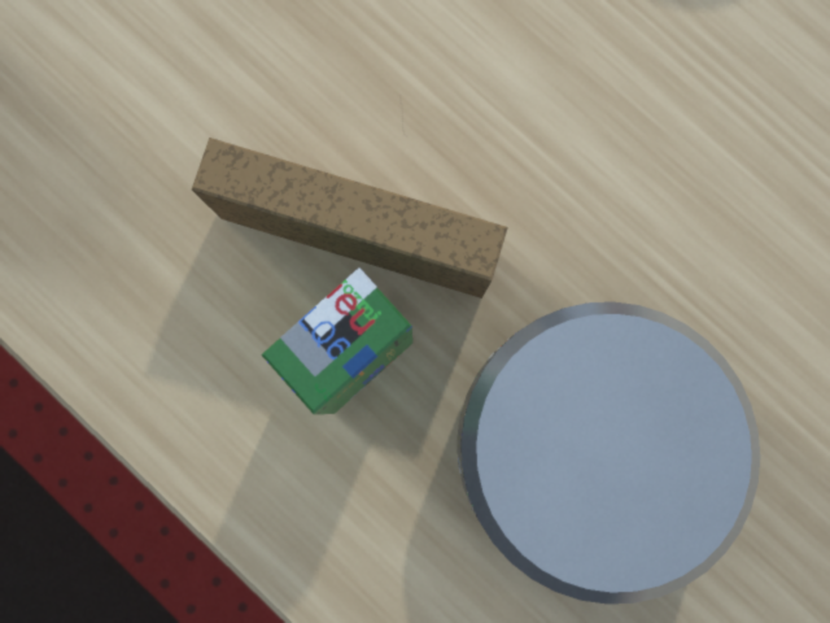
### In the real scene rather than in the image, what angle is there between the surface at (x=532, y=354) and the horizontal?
0 degrees

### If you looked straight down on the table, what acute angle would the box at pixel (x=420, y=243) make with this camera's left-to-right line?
17 degrees

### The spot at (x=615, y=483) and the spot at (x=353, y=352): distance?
8.3 cm

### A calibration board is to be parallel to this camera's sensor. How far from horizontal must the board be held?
7 degrees

